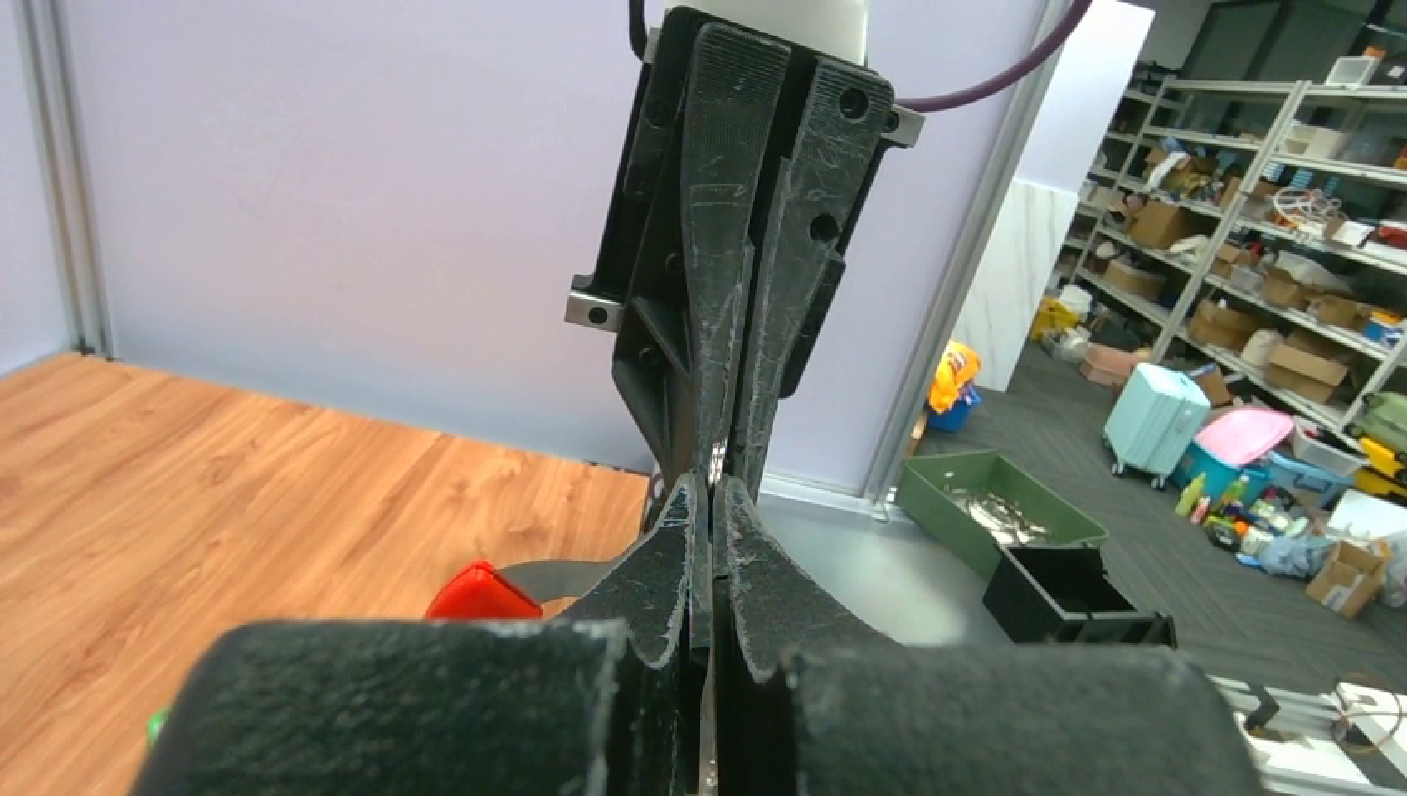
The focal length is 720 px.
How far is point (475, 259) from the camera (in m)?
0.853
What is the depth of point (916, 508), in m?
0.942
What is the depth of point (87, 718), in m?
0.470
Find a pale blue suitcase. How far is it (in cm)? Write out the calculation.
Position in the image: (1160, 410)
Edge pixels: (1130, 466), (1180, 374)
Apparent span = sqrt((1180 - 1130)^2 + (466 - 374)^2) = 105 px
Real span: about 50.6 cm
Depth = focal length * real span / apparent span = 720 * 50.6 / 105 = 347.0 cm
